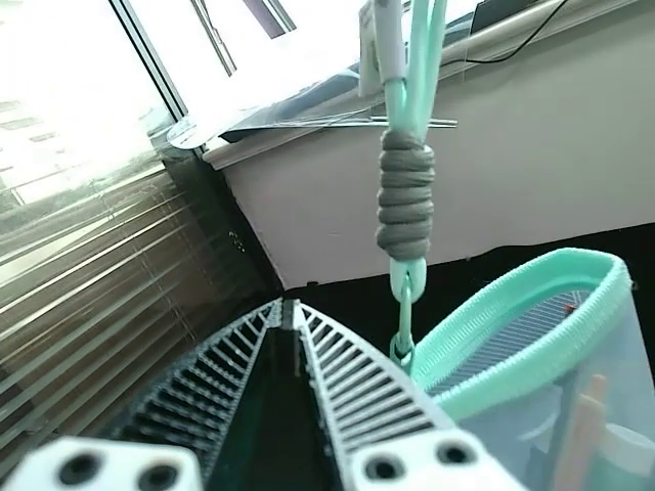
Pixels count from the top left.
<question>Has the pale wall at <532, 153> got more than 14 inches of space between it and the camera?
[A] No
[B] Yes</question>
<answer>B</answer>
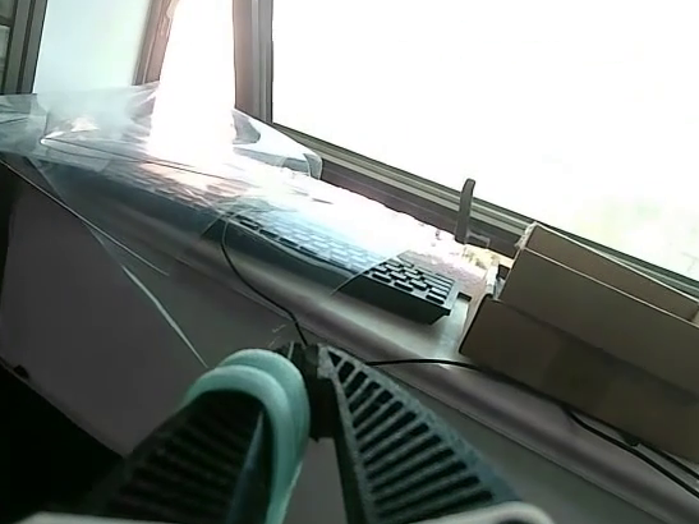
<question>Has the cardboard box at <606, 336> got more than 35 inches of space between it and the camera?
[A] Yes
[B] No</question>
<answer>B</answer>
